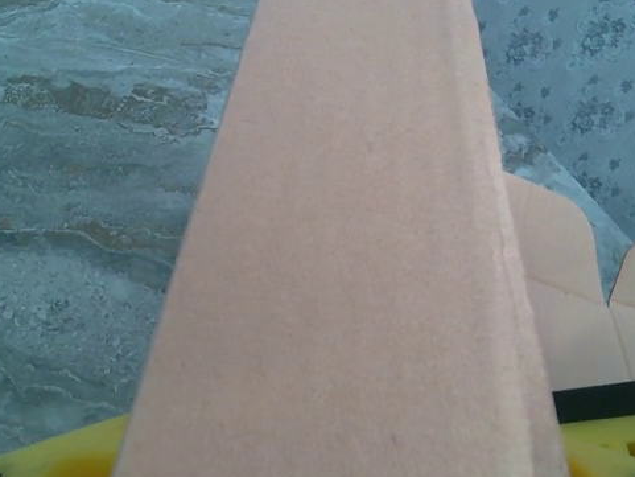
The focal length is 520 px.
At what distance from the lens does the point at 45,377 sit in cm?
21.0

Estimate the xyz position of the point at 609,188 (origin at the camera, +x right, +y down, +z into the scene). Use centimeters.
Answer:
(32.6, -5.6, 57.9)

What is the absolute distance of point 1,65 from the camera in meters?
0.285

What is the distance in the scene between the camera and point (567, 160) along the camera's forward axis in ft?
1.970

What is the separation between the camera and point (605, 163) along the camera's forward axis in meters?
0.575

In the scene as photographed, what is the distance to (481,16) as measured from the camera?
2.044 feet

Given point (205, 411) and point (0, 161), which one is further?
point (0, 161)

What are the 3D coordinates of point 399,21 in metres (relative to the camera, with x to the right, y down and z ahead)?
(0.014, -0.036, 0.086)

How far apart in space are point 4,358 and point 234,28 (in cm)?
30.7

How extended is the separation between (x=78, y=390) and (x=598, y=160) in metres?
0.573

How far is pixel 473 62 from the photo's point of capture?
80mm

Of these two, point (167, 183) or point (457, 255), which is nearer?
point (457, 255)

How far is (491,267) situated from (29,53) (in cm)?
32.8

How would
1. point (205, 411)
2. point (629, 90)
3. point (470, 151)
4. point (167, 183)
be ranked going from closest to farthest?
point (205, 411)
point (470, 151)
point (167, 183)
point (629, 90)

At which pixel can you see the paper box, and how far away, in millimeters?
[355, 241], 58 millimeters

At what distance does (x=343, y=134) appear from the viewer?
69 millimetres

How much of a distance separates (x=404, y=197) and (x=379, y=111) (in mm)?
16

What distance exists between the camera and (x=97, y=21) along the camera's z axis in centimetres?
34.2
